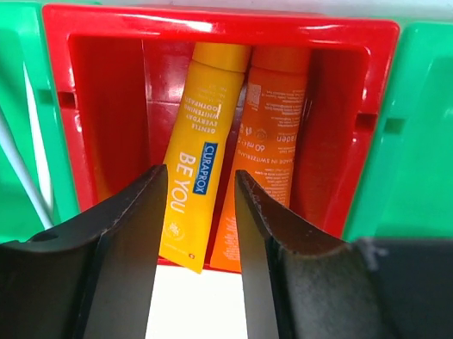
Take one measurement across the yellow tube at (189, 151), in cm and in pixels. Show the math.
Actual size ≈ 3.1 cm
Edge pixels: (168, 147), (222, 159)
Size in pixels = sqrt((222 - 168)^2 + (159 - 147)^2) = 55 px
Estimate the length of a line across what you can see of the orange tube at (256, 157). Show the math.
Actual size ≈ 3.1 cm
Edge pixels: (235, 153), (293, 165)
Size in pixels = sqrt((293 - 235)^2 + (165 - 153)^2) = 59 px
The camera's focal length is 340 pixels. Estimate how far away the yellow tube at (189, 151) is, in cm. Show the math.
Distance from the camera = focal length * actual size / size in pixels = 340 * 3.1 / 55 = 19.2 cm
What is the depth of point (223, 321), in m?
0.314
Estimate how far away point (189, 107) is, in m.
0.173
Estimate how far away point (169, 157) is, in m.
0.189
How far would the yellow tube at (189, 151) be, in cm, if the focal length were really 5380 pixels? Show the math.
Distance from the camera = focal length * actual size / size in pixels = 5380 * 3.1 / 55 = 303.2 cm
